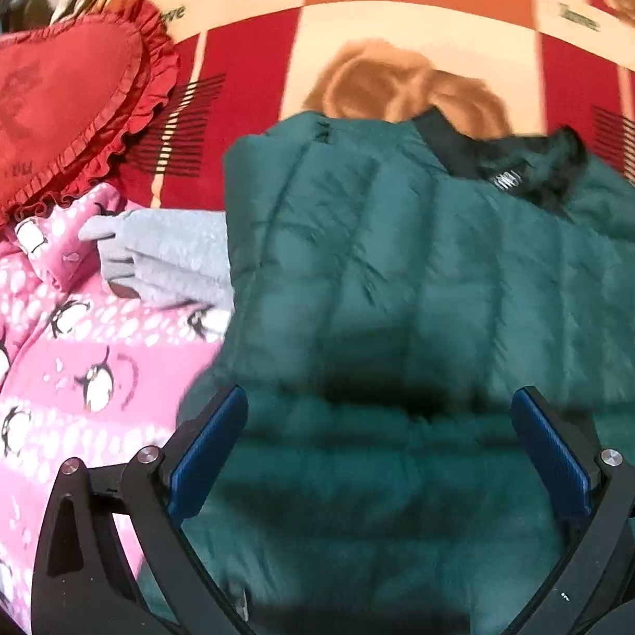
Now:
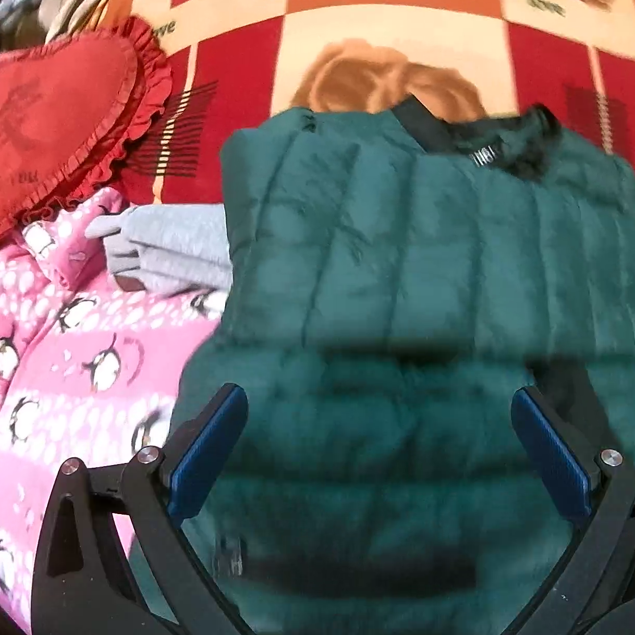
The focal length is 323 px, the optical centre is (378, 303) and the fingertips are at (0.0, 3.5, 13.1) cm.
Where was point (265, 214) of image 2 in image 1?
[271, 237]
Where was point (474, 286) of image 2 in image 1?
[492, 332]
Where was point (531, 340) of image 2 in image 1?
[544, 388]
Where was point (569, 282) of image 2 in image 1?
[586, 328]
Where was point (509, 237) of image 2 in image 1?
[530, 277]
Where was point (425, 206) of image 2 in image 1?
[446, 237]
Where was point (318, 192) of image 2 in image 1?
[330, 216]
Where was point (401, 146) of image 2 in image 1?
[422, 164]
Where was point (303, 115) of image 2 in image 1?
[316, 122]
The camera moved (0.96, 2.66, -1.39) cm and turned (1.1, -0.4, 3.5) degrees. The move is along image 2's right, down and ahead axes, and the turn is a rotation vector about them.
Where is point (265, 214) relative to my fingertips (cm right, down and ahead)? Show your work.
Same point in image 1: (271, 237)
Lens distortion: too large to triangulate
Estimated depth: about 19.3 cm
Right of the camera: about -7.3 cm
Down from the camera: about -5.8 cm
Offset = (right, down, depth) - fingertips = (-7.3, -5.8, 19.3) - (0.0, 3.5, 13.1) = (-7.3, -9.3, 6.2) cm
Is that point where the fingertips would close? no
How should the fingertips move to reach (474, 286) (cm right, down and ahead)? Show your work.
Same point in image 1: (492, 332)
Lens distortion: small
With the camera's turn undone = (492, 332) rotated by (-1.1, 0.4, -3.5) degrees = (496, 331)
Shift in y = 331 - 286 = 45 px
Pixels from centre = 331 - 303 = 28 px
Depth = (focal length * move down - pixels from centre * move ahead) / shift = (323 * 2.66 - 28 * (-1.39)) / 45 = (859.18 - (-38.92)) / 45 = 898.1 / 45 = 20.0 cm
Right of the camera: about 6.1 cm
Down from the camera: about -1.1 cm
Offset = (right, down, depth) - fingertips = (6.1, -1.1, 20.0) - (0.0, 3.5, 13.1) = (6.1, -4.6, 6.9) cm
Is that point where the fingertips would close? no
